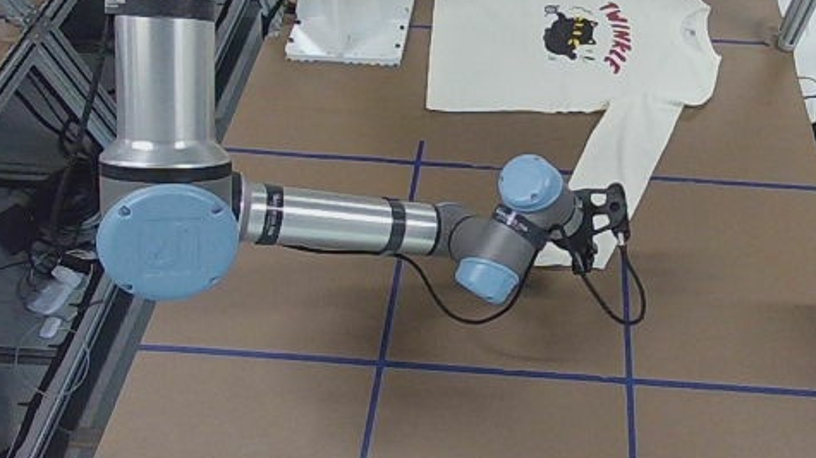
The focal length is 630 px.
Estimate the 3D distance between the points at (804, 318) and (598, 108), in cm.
55.4
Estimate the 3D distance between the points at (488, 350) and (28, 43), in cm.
136.6
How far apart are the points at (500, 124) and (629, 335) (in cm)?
50.4
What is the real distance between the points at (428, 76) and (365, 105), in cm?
15.4
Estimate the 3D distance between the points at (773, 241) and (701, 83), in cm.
39.6
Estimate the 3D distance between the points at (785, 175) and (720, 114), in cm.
18.9
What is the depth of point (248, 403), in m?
0.985
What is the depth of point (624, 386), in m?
1.002
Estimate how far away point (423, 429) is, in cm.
96.2
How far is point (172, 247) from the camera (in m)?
0.581
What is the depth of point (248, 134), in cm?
129.1
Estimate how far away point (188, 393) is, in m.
0.998
